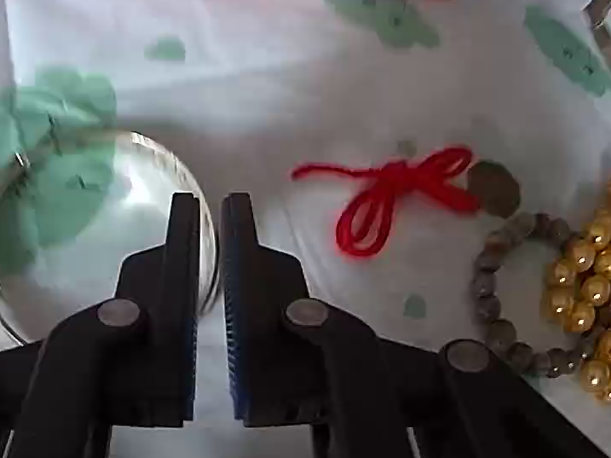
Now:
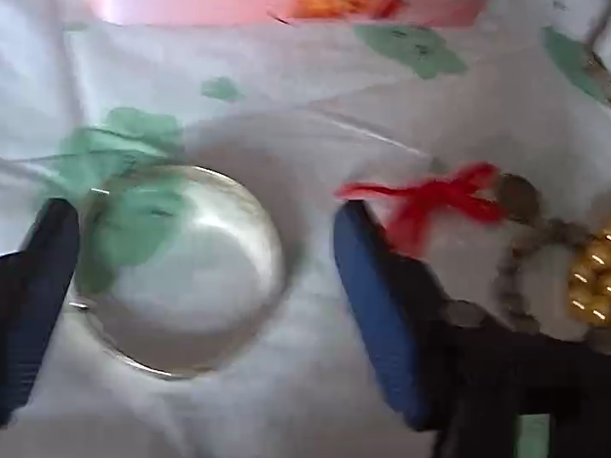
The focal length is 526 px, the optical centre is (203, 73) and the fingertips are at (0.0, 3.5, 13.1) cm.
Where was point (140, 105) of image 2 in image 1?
[74, 64]
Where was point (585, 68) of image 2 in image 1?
[569, 52]
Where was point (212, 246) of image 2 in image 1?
[143, 226]
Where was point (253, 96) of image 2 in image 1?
[202, 60]
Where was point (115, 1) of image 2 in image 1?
out of view
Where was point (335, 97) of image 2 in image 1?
[294, 66]
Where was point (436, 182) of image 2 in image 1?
[403, 166]
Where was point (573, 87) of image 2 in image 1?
[557, 71]
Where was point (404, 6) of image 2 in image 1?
out of view
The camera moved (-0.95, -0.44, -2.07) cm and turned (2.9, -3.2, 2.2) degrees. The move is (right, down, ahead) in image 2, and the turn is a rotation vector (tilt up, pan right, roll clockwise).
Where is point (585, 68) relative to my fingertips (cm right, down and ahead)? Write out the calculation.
In image 1: (569, 52)
Lens distortion: too large to triangulate
Estimated depth ≈ 23.2 cm
Right of the camera ≈ 20.9 cm
Down from the camera ≈ -0.3 cm
From the fingertips = (right, down, depth) - fingertips = (20.9, -0.3, 23.2) - (0.0, 3.5, 13.1) = (20.9, -3.8, 10.1) cm
Between the fingers? no
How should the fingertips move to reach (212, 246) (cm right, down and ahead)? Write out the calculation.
In image 1: (143, 226)
Lens distortion: small
Without the rotation = (143, 226) rotated by (-2.9, 3.2, -2.2) degrees = (178, 256)
Parallax in x = 178 - 212 = -34 px
Pixels from centre = 178 - 203 = -25 px
Depth = (focal length · move right - pixels from centre · move ahead) / parallax = (526 · (-0.95) - (-25) · (-2.07)) / (-34) = (-499.7 - 51.75) / (-34) = -551.45 / (-34) = 16.2 cm
Right of the camera ≈ 0.3 cm
Down from the camera ≈ 5.5 cm
From the fingertips = (right, down, depth) - fingertips = (0.3, 5.5, 16.2) - (0.0, 3.5, 13.1) = (0.3, 2.0, 3.1) cm
Between the fingers? no
